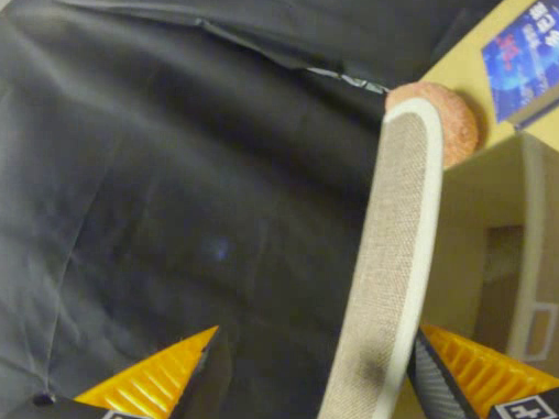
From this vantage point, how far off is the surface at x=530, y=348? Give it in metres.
0.144m
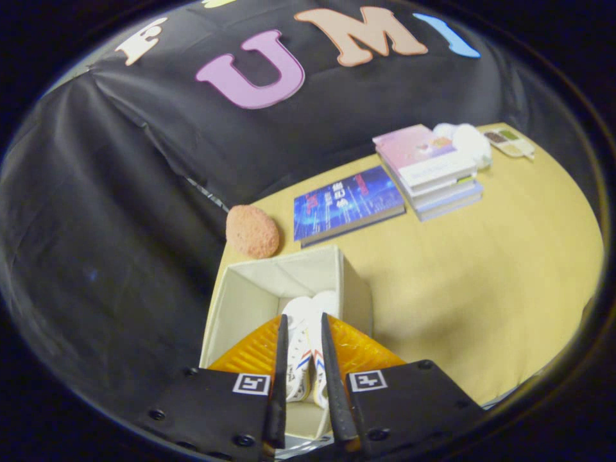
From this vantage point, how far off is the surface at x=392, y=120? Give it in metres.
0.580m
